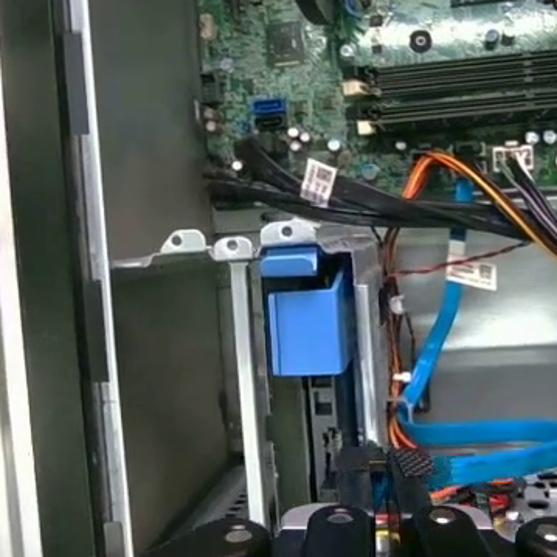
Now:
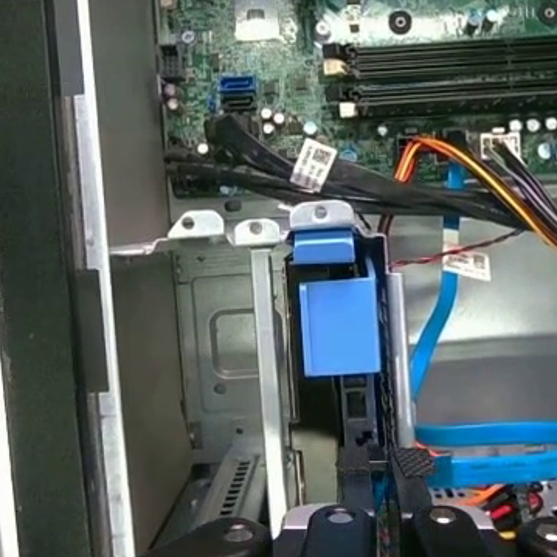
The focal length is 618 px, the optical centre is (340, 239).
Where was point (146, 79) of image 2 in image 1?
[187, 105]
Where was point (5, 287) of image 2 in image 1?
[26, 293]
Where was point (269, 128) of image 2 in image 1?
[296, 145]
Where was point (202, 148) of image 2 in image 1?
[236, 165]
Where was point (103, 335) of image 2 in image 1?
[104, 334]
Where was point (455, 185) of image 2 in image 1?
[463, 197]
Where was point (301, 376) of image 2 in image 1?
[271, 376]
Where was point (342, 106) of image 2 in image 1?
[360, 124]
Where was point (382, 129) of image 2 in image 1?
[400, 144]
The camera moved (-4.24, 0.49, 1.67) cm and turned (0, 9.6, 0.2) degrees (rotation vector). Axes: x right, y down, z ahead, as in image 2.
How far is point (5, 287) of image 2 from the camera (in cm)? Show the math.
Same point in image 1: (26, 293)
Lens distortion: small
Corrected for the turn = (26, 293) rotated by (0, -9.6, -0.2) degrees = (-118, 300)
Parallax in x = -118 - 5 = -123 px
Pixels from centre = -118 - 340 = -458 px
Depth = (focal length · move right - pixels from centre · move ahead) / parallax = (618 · (-4.24) - (-458) · 1.67) / (-123) = (-2620.32 - (-764.86)) / (-123) = -1855.46 / (-123) = 15.1 cm
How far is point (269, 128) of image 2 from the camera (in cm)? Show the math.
Same point in image 1: (296, 145)
Lens distortion: small
Corrected for the turn = (296, 145) rotated by (0, -9.6, -0.2) degrees = (189, 143)
Parallax in x = 189 - 269 = -80 px
Pixels from centre = 189 - 340 = -151 px
Depth = (focal length · move right - pixels from centre · move ahead) / parallax = (618 · (-4.24) - (-151) · 1.67) / (-80) = (-2620.32 - (-252.17)) / (-80) = -2368.15 / (-80) = 29.6 cm
